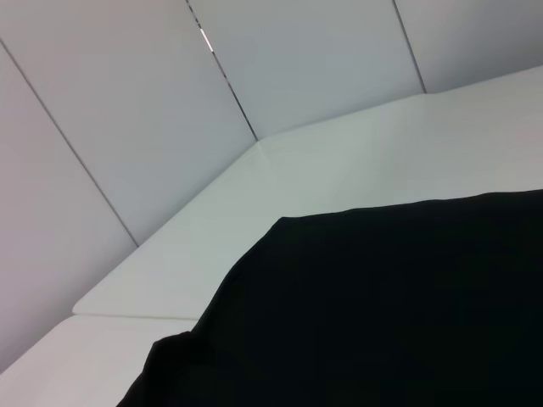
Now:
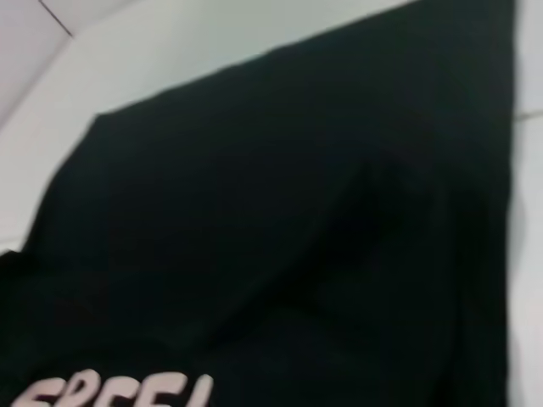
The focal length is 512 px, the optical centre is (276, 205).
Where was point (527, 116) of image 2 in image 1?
out of view
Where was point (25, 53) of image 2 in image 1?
[216, 144]
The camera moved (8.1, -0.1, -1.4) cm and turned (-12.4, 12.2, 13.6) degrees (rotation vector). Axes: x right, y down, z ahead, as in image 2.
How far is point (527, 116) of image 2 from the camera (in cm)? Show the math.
In image 1: out of view, so can't triangulate
Estimated depth ≈ 32.9 cm
